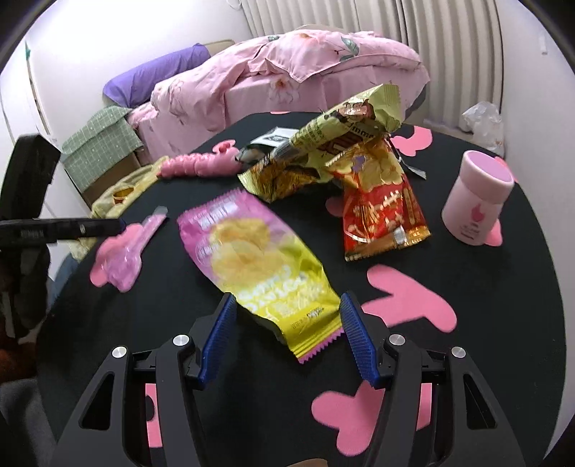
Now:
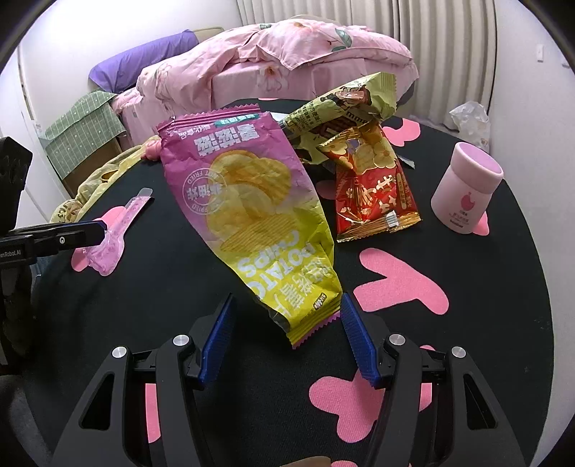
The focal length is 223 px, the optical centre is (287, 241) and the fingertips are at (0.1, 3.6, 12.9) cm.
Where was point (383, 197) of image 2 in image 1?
[390, 214]
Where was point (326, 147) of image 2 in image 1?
[331, 166]
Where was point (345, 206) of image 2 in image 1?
[353, 224]
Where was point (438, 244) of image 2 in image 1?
[448, 258]
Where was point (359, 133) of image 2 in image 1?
[366, 149]
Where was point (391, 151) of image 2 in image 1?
[398, 166]
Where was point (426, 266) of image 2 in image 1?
[434, 282]
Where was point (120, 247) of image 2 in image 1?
[137, 264]
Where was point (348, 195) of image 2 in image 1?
[355, 214]
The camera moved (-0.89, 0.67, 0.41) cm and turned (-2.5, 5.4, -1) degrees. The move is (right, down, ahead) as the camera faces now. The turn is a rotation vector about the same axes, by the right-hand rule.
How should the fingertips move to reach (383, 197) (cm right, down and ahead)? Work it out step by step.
Same point in image 1: (390, 214)
Lens distortion: small
Corrected for the turn = (390, 214) rotated by (2.5, -5.4, 1) degrees = (367, 207)
Shift in x = 367 - 383 = -16 px
Pixels from centre = 367 - 287 = 80 px
Depth = (focal length * move right - pixels from centre * move ahead) / shift = (223 * (-0.89) - 80 * 0.41) / (-16) = (-198.47 - 32.8) / (-16) = -231.27 / (-16) = 14.5 cm
Right of the camera: about 6.8 cm
Down from the camera: about -3.1 cm
Offset = (right, down, depth) - fingertips = (6.8, -3.1, 14.5) - (0.1, 3.6, 12.9) = (6.7, -6.7, 1.6) cm
Between the fingers? no
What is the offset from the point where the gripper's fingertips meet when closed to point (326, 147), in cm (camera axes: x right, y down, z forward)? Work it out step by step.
Same point in image 1: (331, 166)
Lens distortion: small
Corrected for the turn = (331, 166) rotated by (2.5, -5.4, 1) degrees = (311, 157)
Shift in x = 311 - 326 = -15 px
Pixels from centre = 311 - 287 = 24 px
Depth = (focal length * move right - pixels from centre * move ahead) / shift = (223 * (-0.89) - 24 * 0.41) / (-15) = (-198.47 - 9.84) / (-15) = -208.31 / (-15) = 13.9 cm
Right of the camera: about 2.6 cm
Down from the camera: about -6.4 cm
Offset = (right, down, depth) - fingertips = (2.6, -6.4, 13.9) - (0.1, 3.6, 12.9) = (2.5, -10.0, 1.0) cm
Between the fingers? no
